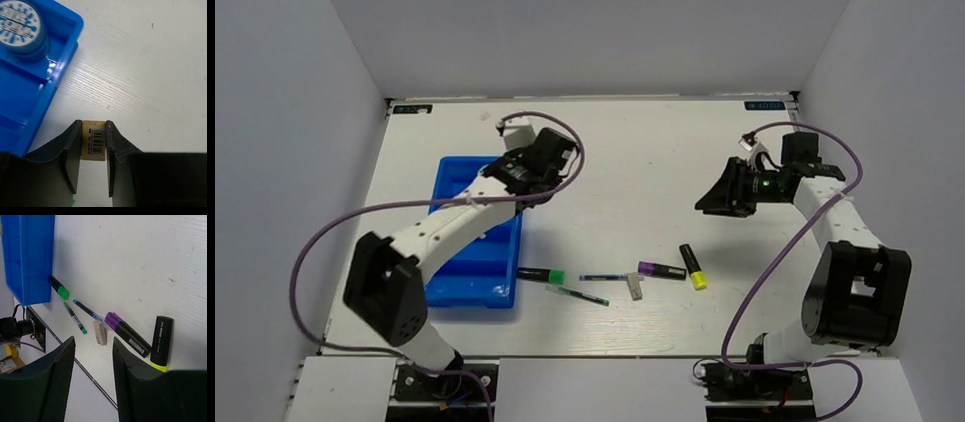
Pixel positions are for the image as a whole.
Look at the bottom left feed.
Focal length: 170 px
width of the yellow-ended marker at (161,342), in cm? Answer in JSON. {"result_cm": 2.6}
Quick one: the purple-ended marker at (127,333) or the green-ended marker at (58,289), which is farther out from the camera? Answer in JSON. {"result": "green-ended marker"}
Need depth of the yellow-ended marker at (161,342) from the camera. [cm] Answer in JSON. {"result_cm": 24.8}
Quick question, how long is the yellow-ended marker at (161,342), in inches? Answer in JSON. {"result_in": 3.0}
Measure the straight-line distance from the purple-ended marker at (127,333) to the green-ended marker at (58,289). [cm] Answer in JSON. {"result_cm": 25.0}
